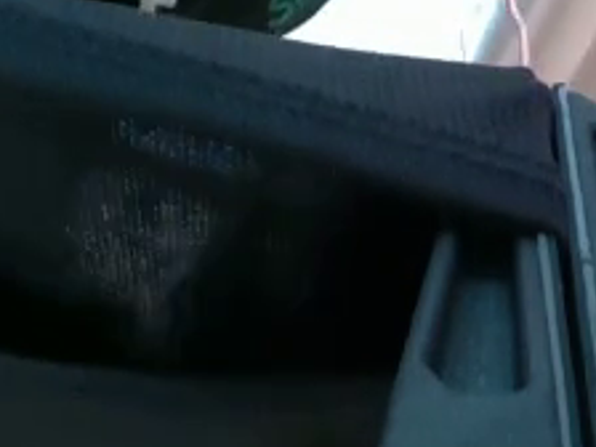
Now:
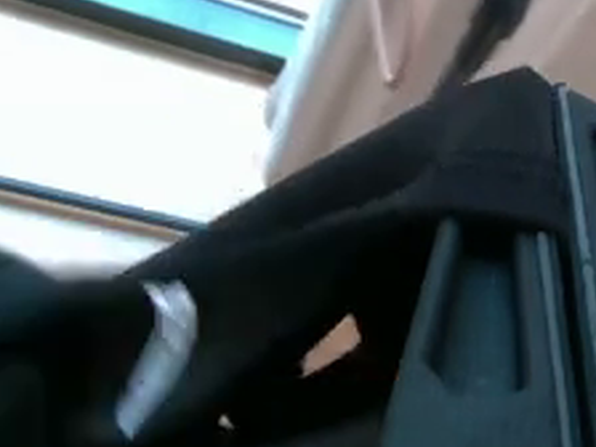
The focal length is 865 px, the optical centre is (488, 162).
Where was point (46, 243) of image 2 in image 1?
hidden
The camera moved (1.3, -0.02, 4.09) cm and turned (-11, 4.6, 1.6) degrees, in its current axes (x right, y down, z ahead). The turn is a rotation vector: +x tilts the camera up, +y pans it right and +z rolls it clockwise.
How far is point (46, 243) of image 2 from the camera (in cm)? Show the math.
In image 1: hidden, so can't triangulate
Depth ≈ 116.7 cm
